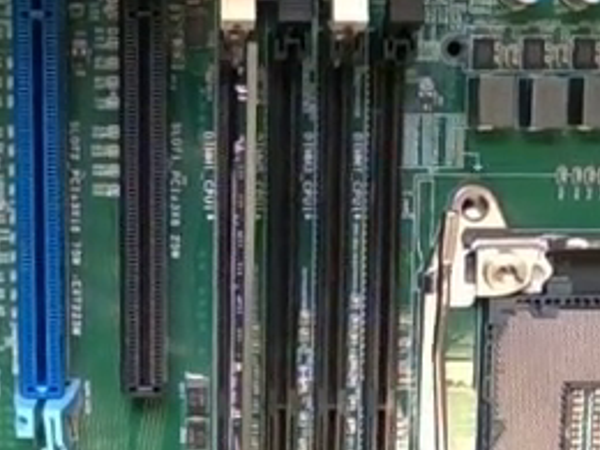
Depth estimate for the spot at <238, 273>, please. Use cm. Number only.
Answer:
18.9
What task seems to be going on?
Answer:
Computer assembly or repair.
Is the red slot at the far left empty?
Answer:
The slot at the far left is blue, not red.
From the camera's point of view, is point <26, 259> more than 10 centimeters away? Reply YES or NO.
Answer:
YES
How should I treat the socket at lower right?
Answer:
Avoid touching its contacts.
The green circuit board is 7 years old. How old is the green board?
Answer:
The green board is 7 years old.
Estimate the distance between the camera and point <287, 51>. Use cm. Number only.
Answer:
17.9
